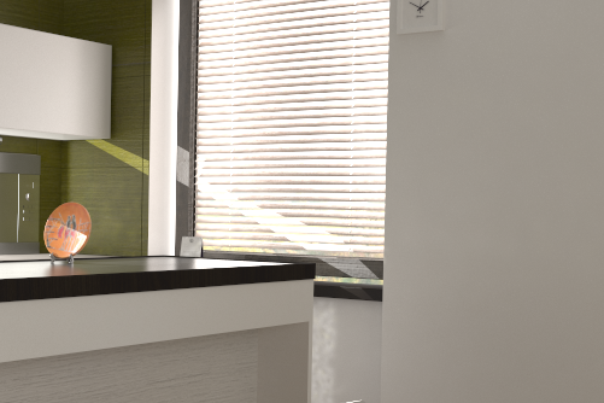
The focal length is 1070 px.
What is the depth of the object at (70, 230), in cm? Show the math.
Edge pixels: (67, 202), (67, 258)
Physical size: about 17.6 cm
Apparent size = 258 - 202 = 56 px
Depth = focal length * physical size / apparent size = 1070 * 17.6 / 56 = 336.3 cm
